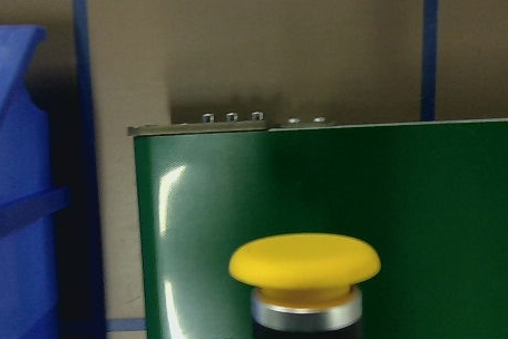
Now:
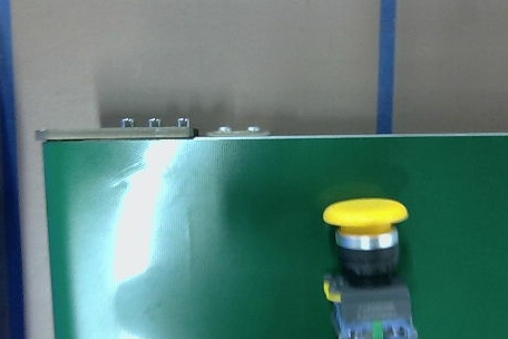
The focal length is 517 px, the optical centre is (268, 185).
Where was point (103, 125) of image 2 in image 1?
[175, 118]
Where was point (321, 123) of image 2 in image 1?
[372, 110]
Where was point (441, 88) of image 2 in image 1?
[483, 75]
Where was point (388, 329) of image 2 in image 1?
moved
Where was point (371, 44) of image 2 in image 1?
[418, 35]
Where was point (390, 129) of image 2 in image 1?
[436, 114]
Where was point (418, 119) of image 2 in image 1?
[461, 105]
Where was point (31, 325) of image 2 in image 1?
[111, 300]
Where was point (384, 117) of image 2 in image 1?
[430, 103]
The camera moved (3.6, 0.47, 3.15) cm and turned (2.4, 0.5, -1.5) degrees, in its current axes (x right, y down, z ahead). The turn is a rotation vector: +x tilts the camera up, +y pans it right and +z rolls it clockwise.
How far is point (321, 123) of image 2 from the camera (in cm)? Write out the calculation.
Match in image 1: (372, 110)
Lens distortion: small
Corrected for the turn = (372, 110) rotated by (-2.4, -0.5, 1.5) degrees = (368, 135)
Parallax in x = 368 − 321 = 47 px
Pixels from centre = 368 − 268 = 100 px
Depth = (focal length × move right − pixels from centre × move ahead) / parallax = (517 × 3.6 − 100 × 3.15) / 47 = (1861.2 − 315) / 47 = 1546.2 / 47 = 32.9 cm
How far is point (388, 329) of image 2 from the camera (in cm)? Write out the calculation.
Match in image 1: it moved, so can't triangulate
Estimated depth ≈ 25.3 cm
